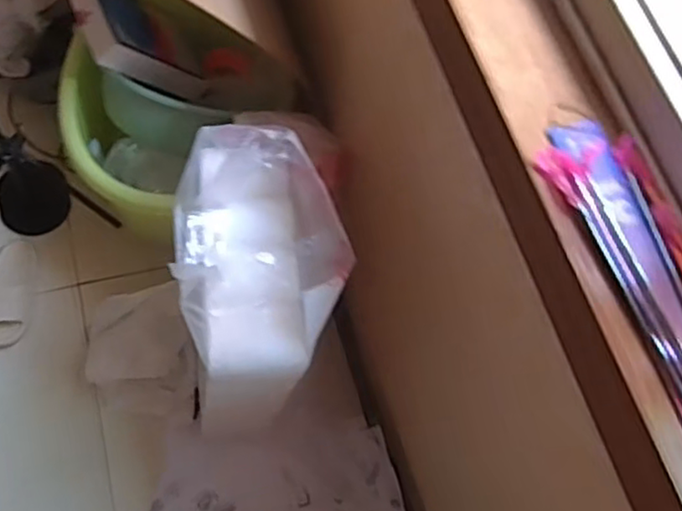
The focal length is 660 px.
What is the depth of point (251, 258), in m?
0.820
